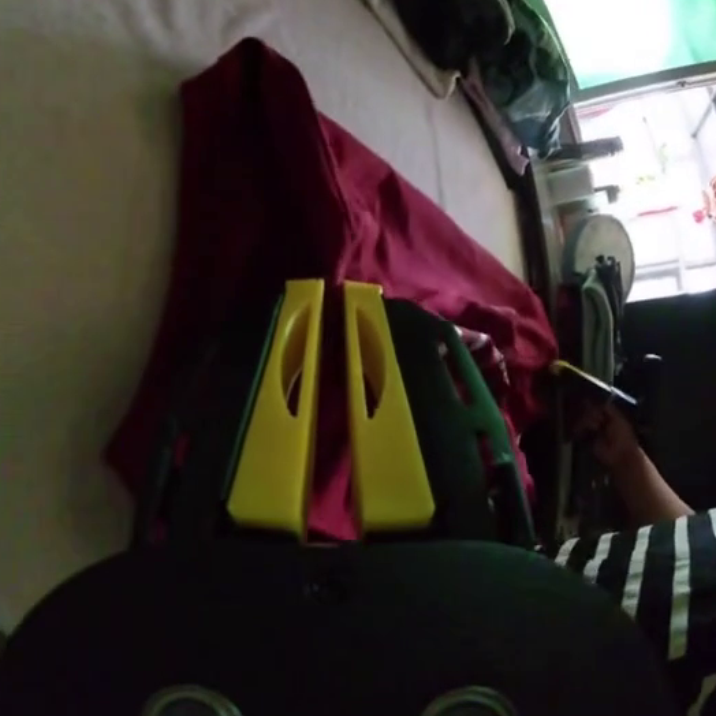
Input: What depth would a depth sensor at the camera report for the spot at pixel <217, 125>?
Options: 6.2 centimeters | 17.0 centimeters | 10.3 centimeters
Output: 17.0 centimeters
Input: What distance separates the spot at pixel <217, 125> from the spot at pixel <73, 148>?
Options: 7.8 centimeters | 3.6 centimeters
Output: 7.8 centimeters
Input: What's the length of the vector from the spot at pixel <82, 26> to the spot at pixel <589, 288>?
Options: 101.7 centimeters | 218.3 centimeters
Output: 101.7 centimeters
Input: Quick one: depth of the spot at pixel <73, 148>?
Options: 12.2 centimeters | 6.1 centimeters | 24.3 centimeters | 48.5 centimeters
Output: 12.2 centimeters
